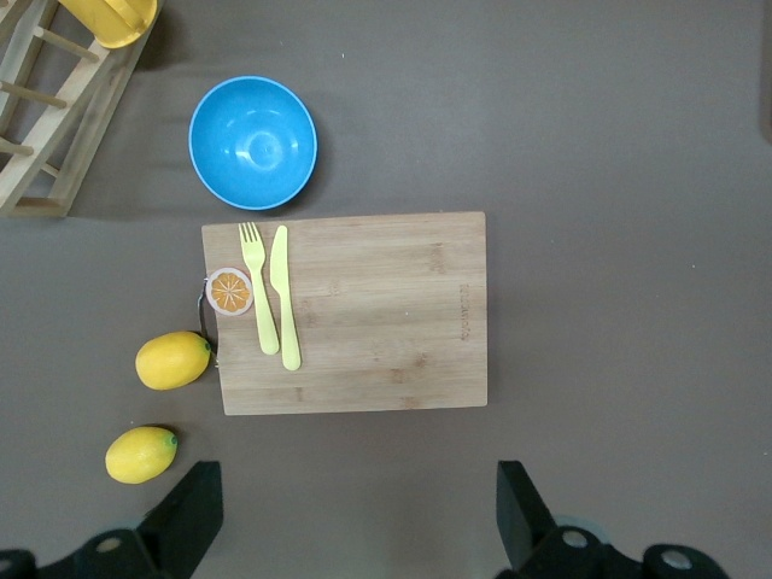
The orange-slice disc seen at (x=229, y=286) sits 55.2 centimetres from the camera.
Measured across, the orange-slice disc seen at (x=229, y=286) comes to 5.6 centimetres.
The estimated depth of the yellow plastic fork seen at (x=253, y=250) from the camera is 54.1 centimetres.
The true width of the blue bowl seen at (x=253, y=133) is 13.3 centimetres.
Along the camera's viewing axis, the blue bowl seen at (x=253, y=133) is 52.1 centimetres out.
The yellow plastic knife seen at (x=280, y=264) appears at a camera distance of 54.5 centimetres.
